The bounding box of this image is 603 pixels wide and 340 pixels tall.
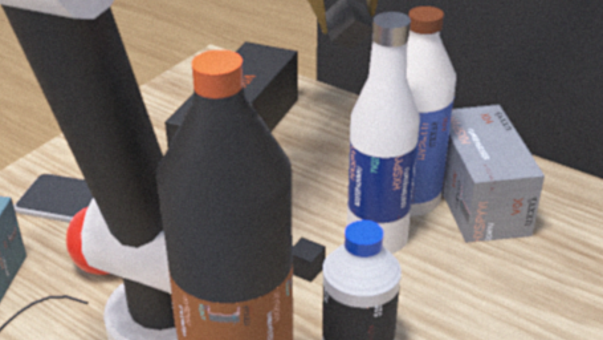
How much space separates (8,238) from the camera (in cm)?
80.0

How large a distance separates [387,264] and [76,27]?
31.5cm

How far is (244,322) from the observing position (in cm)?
58.5

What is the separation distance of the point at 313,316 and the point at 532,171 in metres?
0.245

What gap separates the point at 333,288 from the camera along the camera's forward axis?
68.8cm

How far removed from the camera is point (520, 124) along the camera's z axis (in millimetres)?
1302

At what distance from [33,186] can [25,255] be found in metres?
0.111

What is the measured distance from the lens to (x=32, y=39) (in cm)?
49.9

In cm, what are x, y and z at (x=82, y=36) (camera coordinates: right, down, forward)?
(-12.7, -7.8, 50.3)

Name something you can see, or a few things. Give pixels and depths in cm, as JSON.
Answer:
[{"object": "bottle", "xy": [229, 259], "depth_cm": 55.1}]

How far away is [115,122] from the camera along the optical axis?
558 millimetres

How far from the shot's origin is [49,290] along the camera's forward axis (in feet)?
2.643

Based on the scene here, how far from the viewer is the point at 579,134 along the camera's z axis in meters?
1.253

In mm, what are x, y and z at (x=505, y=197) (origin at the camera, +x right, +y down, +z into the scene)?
(189, 26, 837)
